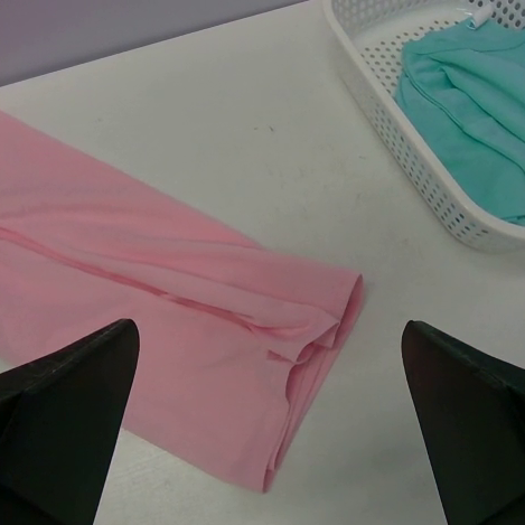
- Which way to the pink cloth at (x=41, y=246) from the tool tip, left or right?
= left
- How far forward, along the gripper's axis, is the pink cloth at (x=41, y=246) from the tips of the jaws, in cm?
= 22.1
